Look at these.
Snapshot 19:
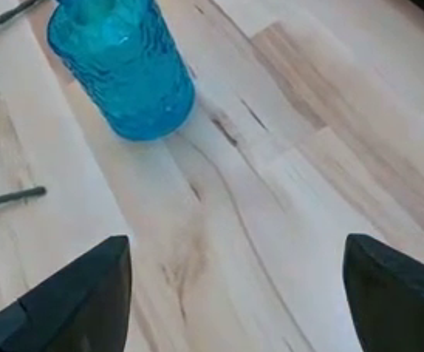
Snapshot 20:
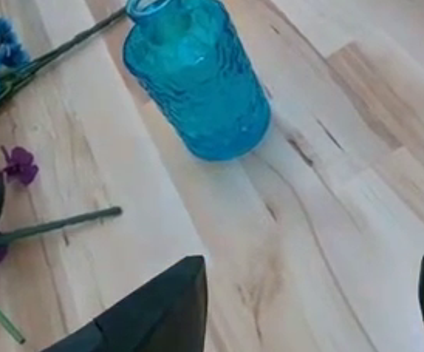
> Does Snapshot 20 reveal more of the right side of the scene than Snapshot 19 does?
No.
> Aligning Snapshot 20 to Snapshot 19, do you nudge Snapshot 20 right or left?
Left.
